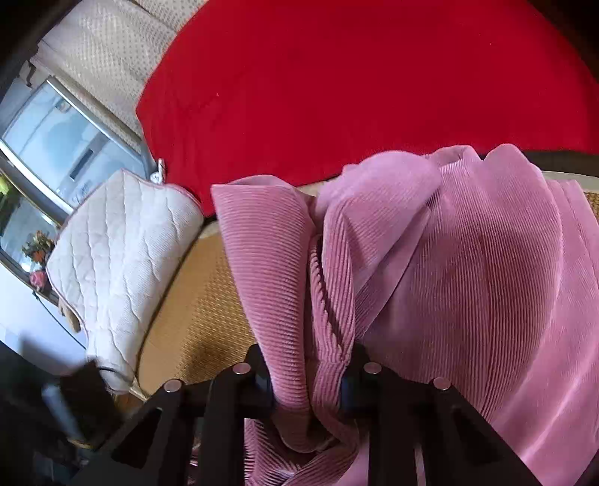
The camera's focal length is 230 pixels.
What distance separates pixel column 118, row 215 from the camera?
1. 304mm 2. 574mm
2.
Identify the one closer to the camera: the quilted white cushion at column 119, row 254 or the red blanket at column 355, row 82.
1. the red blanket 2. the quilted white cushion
1.
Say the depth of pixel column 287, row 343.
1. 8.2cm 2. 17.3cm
1.
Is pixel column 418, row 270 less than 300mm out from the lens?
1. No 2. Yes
2.
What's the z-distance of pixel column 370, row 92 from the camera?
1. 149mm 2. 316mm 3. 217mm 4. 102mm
3.
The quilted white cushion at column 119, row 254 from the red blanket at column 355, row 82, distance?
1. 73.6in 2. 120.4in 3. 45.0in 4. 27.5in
4.
